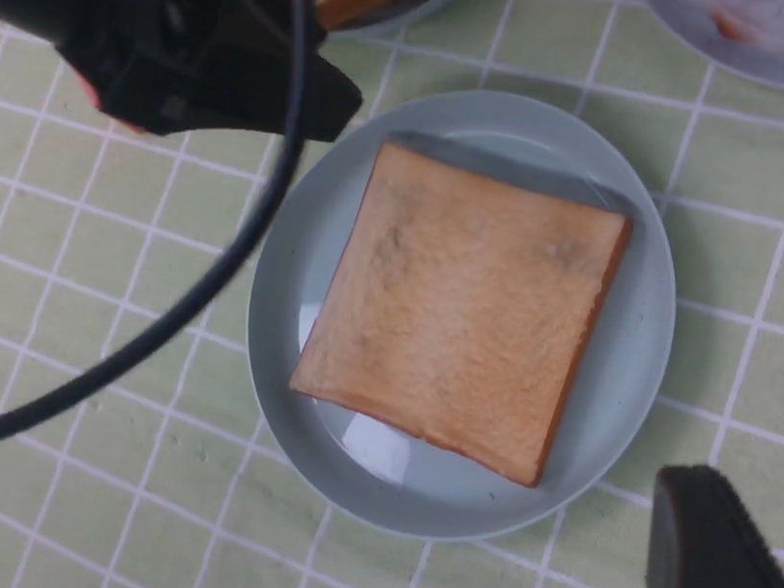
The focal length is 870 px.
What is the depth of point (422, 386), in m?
0.363
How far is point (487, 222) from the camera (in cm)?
36.4
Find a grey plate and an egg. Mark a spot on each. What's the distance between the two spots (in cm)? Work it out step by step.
Grey plate: at (404, 485), depth ~ 37.3 cm
Egg: at (778, 8), depth ~ 35.5 cm
Gap in the image plane ~ 24.8 cm
Depth gap = 37.3 - 35.5 = 1.8 cm
Distance = sqrt(gap in the image plane**2 + depth gap**2) = sqrt(24.8**2 + 1.8**2) = 24.9 cm
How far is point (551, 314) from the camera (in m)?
0.349
